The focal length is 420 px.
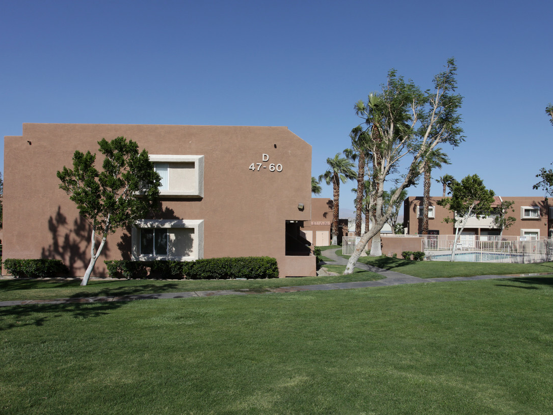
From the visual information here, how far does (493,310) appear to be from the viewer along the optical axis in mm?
10085

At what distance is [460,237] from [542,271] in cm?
1548

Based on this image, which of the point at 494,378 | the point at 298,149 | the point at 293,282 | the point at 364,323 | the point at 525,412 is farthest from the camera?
the point at 298,149

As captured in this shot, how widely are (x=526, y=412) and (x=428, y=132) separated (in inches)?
622

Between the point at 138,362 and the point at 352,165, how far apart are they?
40.9 metres

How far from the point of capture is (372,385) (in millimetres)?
5432

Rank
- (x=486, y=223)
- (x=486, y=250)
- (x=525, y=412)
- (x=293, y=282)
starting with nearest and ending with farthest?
1. (x=525, y=412)
2. (x=293, y=282)
3. (x=486, y=250)
4. (x=486, y=223)

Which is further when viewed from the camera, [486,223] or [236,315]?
[486,223]

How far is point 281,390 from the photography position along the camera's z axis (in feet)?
17.4

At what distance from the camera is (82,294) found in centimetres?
1332

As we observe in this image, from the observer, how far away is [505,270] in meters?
20.9

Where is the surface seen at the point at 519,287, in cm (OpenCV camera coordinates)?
(811, 267, 1400)

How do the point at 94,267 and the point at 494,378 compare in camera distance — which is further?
the point at 94,267

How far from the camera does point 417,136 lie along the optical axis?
19160mm

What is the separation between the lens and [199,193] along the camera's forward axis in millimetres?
18903

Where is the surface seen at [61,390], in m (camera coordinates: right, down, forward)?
(-2.63, 2.23, 5.26)

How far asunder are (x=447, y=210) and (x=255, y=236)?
3544 centimetres

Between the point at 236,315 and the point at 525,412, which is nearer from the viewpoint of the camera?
the point at 525,412

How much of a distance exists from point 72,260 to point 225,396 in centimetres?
1625

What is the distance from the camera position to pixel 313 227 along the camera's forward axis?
5212 cm

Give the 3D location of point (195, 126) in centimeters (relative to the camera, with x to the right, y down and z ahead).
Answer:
(-368, -367, 1935)

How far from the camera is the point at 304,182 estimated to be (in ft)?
64.3

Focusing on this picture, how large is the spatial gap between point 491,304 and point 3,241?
19.1 m
